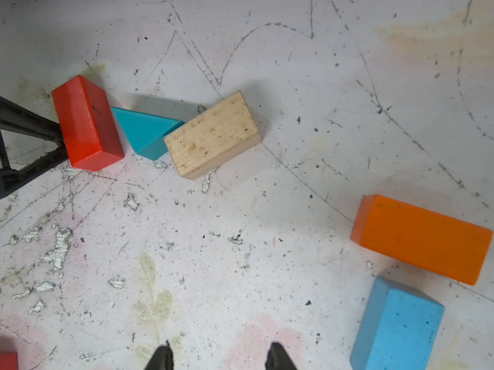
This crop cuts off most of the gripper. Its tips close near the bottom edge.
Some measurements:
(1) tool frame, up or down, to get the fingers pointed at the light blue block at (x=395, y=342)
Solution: down
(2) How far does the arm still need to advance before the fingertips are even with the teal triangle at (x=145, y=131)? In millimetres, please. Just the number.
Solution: 135
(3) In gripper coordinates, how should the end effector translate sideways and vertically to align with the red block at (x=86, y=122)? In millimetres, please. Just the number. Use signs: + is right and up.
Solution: [-97, 42]
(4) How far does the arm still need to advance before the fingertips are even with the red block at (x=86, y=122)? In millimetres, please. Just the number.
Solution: 148
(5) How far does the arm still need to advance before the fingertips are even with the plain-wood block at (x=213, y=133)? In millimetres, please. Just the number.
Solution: 124
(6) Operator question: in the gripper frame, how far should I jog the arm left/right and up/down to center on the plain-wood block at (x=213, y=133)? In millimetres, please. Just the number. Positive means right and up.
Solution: [-3, 41]
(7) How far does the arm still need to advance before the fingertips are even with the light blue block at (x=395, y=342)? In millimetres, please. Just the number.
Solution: 48
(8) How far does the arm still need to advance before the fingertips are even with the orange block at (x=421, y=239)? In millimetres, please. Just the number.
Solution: 70
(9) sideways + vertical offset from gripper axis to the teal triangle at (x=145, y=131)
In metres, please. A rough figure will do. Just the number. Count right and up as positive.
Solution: [-0.05, 0.04]
